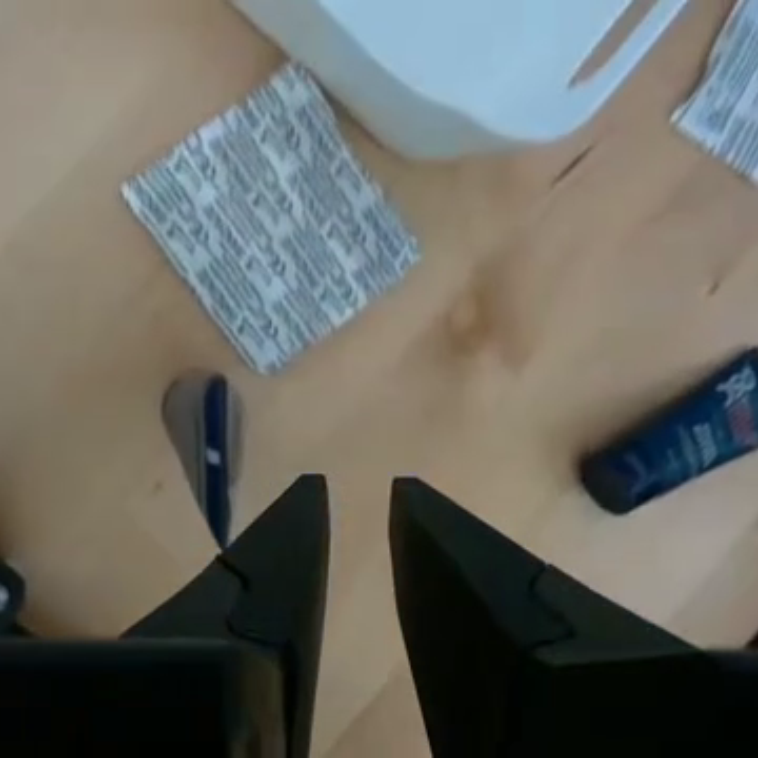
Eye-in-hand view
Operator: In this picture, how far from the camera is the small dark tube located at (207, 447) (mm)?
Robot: It's about 261 mm away.
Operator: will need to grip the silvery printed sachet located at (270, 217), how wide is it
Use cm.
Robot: I'd estimate 8 cm.
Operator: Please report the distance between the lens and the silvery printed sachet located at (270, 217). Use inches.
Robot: It's about 10 in away.
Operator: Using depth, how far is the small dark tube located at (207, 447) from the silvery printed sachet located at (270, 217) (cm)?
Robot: The distance is about 9 cm.
